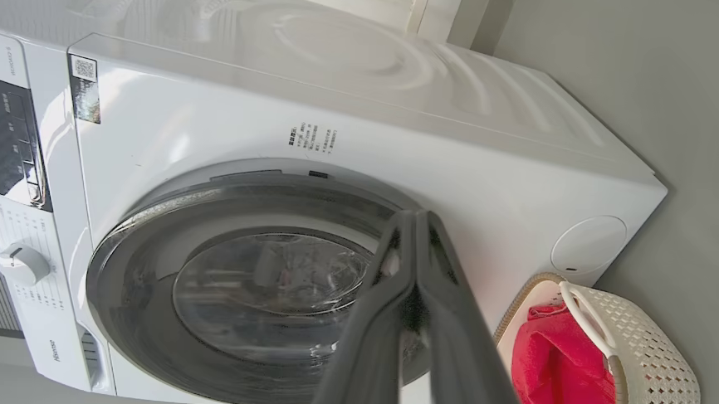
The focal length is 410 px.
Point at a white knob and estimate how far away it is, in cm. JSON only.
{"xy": [20, 265], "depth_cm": 46.6}
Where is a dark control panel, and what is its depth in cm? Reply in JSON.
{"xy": [0, 133], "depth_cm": 39.6}
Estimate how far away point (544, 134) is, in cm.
51.7
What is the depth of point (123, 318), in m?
0.48
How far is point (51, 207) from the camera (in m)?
0.44
